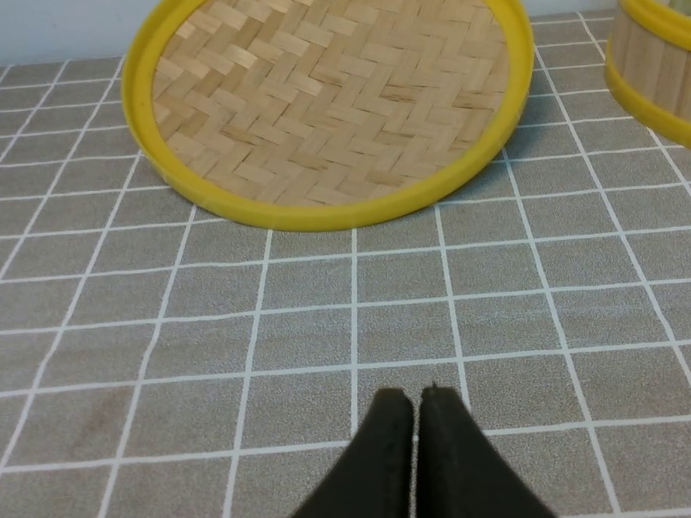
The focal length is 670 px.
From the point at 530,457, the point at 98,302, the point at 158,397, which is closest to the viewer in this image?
the point at 530,457

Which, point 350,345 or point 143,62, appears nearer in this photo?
point 350,345

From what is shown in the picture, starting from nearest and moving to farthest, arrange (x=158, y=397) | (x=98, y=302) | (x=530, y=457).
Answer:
(x=530, y=457)
(x=158, y=397)
(x=98, y=302)

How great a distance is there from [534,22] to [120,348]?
42.4 cm

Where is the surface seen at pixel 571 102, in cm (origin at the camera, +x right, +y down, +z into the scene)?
(15.5, -10.8, 45.4)

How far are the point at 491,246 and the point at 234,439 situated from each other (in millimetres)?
163

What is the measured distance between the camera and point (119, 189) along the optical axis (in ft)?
1.41

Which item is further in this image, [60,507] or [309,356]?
[309,356]

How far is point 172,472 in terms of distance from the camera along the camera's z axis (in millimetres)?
269

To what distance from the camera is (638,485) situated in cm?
24.1

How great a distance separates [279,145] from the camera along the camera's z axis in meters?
0.42

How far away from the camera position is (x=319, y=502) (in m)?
0.08

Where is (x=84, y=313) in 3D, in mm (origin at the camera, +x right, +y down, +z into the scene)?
(-128, 27, 346)

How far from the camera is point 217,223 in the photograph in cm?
39.2

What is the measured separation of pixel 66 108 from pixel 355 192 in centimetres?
25.8

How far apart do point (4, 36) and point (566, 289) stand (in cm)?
50.8

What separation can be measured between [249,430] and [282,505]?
0.04 metres

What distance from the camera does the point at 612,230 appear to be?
1.146 ft

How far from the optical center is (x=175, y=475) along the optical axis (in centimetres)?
26.7

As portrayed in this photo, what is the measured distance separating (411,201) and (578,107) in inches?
6.31

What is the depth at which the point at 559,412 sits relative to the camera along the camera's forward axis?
0.881 feet

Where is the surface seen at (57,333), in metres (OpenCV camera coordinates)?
(-0.137, 0.036, 0.336)

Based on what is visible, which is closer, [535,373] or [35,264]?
[535,373]
